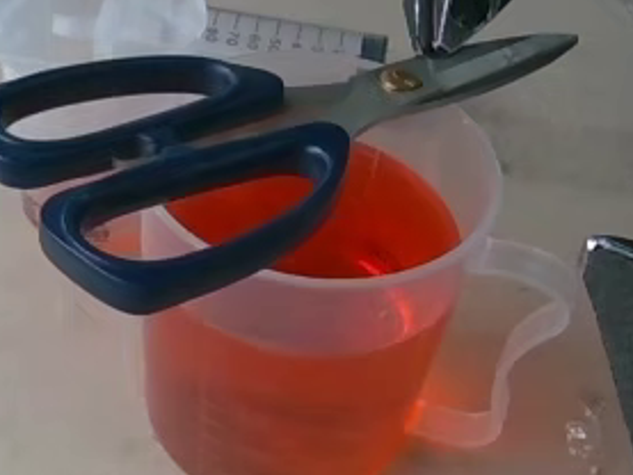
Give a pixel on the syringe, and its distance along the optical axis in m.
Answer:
(289, 35), 0.430 m

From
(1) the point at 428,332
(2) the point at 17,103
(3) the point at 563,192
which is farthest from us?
(3) the point at 563,192

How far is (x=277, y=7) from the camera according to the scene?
1.519 ft

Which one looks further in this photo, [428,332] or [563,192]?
[563,192]

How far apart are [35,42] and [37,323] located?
100mm

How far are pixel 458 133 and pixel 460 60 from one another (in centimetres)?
2.1

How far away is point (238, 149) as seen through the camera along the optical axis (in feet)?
0.597

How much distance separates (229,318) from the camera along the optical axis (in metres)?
0.207

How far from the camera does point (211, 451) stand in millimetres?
253

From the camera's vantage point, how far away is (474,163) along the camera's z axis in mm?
230

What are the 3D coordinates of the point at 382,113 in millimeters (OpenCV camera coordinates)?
(17, -32, 231)

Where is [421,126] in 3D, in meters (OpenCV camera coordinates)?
(0.027, -0.029, 0.240)

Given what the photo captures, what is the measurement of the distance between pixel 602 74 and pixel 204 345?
307 millimetres

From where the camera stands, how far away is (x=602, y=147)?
41.4 centimetres

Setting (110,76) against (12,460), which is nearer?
(110,76)

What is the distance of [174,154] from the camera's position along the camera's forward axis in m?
0.175

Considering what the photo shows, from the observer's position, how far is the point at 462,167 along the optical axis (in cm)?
23.3

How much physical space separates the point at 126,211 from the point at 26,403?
0.136 meters
